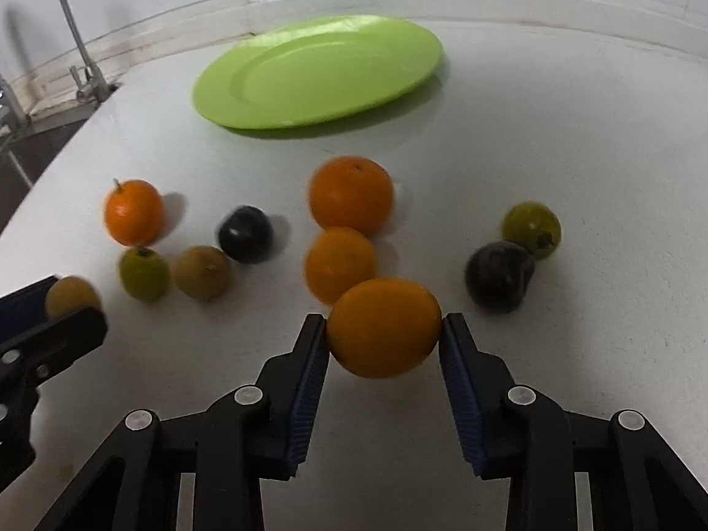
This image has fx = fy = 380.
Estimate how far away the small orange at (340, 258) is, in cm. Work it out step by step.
Real span ~ 3.1 cm
Edge pixels: (305, 282), (368, 241)
Apparent span = sqrt((368 - 305)**2 + (282 - 241)**2) = 75 px
Distance = focal length * real span / apparent span = 380 * 3.1 / 75 = 15.7 cm
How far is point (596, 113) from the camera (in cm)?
25.4
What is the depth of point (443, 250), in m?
0.180
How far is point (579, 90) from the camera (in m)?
0.278
